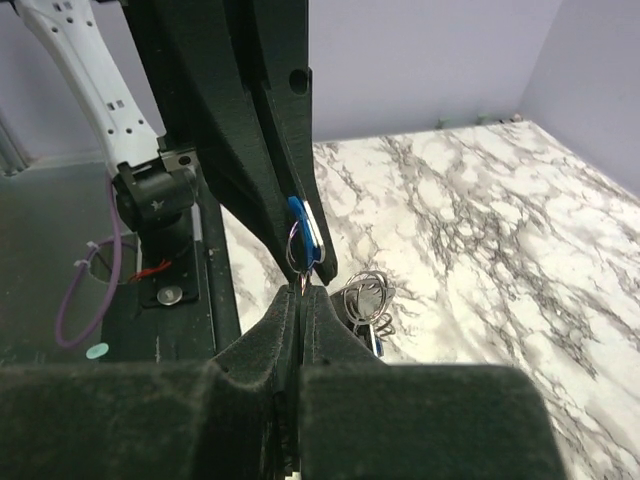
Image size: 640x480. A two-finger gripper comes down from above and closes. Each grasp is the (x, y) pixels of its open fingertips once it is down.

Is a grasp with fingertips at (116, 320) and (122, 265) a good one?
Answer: No

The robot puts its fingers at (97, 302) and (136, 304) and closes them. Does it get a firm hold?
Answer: Yes

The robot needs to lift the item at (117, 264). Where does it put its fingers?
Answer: [[107, 289], [132, 294]]

